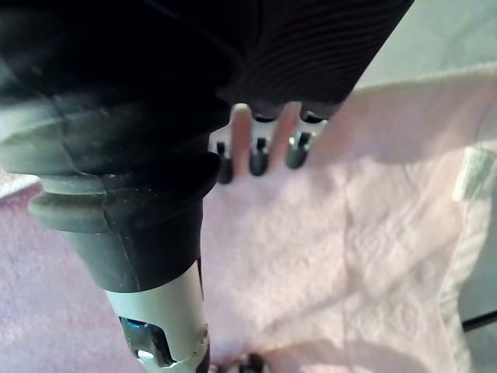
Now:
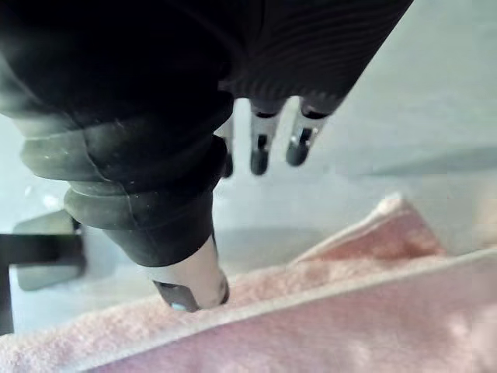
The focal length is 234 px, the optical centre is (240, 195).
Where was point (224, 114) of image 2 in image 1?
on the gripper
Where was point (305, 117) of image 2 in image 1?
on the gripper
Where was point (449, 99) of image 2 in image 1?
hidden
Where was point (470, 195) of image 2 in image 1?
[377, 129]
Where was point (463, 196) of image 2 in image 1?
[371, 129]
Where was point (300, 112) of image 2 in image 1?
on the gripper
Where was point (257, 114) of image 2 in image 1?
on the gripper
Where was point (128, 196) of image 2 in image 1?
on the gripper
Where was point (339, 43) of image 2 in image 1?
on the gripper
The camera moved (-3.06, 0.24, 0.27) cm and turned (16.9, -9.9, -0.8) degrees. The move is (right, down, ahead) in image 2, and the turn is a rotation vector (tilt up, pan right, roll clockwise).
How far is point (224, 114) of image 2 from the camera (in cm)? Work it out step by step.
Same point in image 1: it moves with the camera, so can't triangulate
Estimated depth ≈ 6.0 cm
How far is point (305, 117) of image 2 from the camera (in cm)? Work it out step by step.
Same point in image 1: it moves with the camera, so can't triangulate
Estimated depth ≈ 12.2 cm
